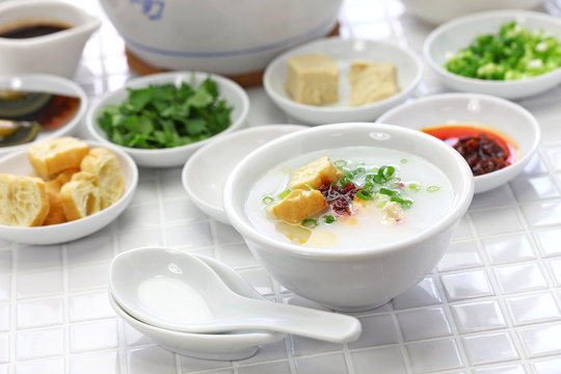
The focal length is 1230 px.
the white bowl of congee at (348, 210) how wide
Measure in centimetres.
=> Approximately 12.0 centimetres.
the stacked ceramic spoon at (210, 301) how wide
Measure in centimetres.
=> Approximately 4.8 centimetres.
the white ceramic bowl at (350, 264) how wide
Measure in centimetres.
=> Approximately 11.0 centimetres.
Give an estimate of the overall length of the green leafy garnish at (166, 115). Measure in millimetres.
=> That's around 85 millimetres.
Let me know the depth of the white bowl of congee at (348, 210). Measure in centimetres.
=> About 60.6 centimetres.
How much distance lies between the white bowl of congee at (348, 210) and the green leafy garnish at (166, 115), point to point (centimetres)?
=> approx 20.9 centimetres
